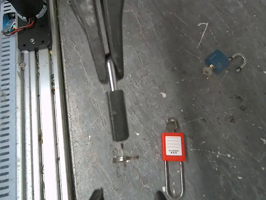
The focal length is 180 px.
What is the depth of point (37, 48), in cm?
39.6
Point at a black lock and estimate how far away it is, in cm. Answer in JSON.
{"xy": [118, 116], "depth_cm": 10.5}
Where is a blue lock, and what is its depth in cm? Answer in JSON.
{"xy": [217, 64], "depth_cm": 36.5}
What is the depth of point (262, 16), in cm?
41.4
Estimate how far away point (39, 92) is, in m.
0.373
